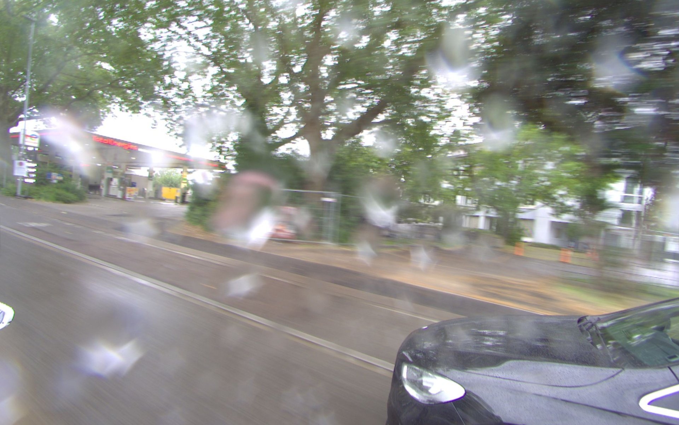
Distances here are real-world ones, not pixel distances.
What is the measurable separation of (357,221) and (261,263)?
7.04 m

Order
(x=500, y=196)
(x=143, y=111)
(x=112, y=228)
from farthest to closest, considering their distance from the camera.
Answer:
(x=143, y=111), (x=500, y=196), (x=112, y=228)

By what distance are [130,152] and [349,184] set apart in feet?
107

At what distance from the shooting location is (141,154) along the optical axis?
38662mm

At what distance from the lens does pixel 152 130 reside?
29.6m

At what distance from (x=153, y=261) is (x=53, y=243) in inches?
126

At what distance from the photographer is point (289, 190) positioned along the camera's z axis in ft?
46.8

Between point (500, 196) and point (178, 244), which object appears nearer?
point (178, 244)

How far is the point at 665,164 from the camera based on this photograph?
804 cm

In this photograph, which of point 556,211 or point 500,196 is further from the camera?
point 556,211

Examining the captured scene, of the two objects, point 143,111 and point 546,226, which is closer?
point 143,111

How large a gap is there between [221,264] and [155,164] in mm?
46423

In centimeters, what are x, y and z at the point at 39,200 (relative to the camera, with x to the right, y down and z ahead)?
(-1772, -119, 2051)

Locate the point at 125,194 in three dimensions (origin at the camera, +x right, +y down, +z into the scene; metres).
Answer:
(-21.80, -2.69, 35.23)

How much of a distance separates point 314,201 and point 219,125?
10069mm

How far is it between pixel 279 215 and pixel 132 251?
21.3 ft

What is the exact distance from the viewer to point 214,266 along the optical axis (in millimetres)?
7995

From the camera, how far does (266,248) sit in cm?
1205

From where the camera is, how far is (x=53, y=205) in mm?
19995

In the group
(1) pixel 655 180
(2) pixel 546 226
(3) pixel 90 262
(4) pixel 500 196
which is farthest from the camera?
(2) pixel 546 226

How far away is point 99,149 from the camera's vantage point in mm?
38017

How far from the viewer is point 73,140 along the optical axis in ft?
103

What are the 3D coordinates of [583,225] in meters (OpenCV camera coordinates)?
(6.34, 0.09, 9.13)
